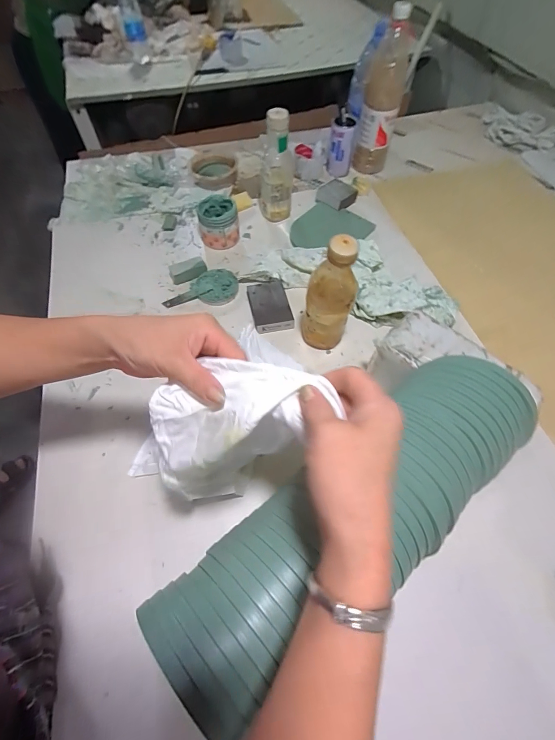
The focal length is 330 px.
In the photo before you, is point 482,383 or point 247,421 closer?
point 247,421

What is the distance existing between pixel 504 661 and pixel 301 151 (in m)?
1.086

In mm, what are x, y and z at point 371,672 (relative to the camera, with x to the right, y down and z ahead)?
(47, 150, 163)

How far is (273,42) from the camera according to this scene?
131.0cm

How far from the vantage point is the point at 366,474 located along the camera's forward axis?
190mm

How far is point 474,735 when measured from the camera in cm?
35.3

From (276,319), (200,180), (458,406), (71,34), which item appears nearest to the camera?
(458,406)

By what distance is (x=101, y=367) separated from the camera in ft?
1.010

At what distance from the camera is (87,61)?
1.231m

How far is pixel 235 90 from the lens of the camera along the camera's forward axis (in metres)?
1.211

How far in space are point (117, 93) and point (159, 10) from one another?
0.452m

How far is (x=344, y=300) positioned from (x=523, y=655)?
482 mm

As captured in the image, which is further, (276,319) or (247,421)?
(276,319)

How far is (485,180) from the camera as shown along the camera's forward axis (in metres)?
0.792

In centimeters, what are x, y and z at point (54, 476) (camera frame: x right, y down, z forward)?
(-32.2, 15.4, 47.7)

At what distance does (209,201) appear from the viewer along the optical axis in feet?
2.293

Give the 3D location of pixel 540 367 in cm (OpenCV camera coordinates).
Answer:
(44.7, -0.4, 56.2)

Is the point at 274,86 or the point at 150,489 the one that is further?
the point at 274,86

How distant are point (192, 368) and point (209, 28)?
6.210 ft

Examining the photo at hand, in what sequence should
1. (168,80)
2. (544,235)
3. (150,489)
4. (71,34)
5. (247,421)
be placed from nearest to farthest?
(247,421) → (150,489) → (544,235) → (168,80) → (71,34)

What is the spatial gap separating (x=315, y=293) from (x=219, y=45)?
1.368 m

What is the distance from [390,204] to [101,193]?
2.410 feet

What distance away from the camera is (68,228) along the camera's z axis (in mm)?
790
